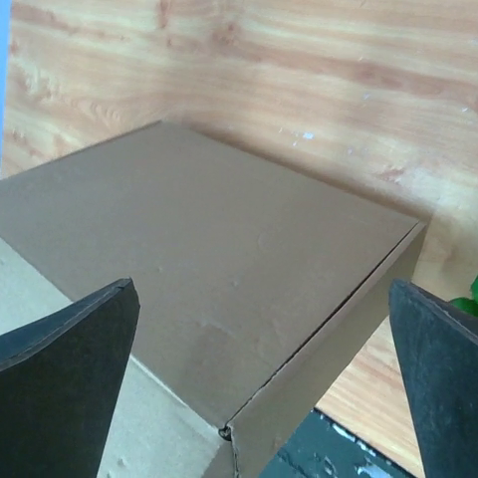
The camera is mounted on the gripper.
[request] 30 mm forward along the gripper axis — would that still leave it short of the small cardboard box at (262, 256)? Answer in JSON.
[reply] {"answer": true}
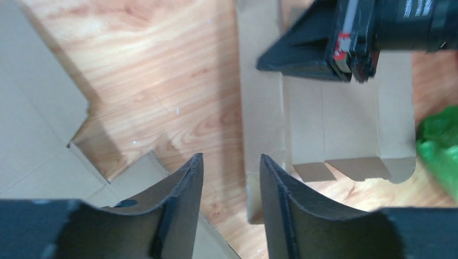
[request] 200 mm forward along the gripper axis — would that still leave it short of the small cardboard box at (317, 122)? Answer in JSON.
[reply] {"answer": false}
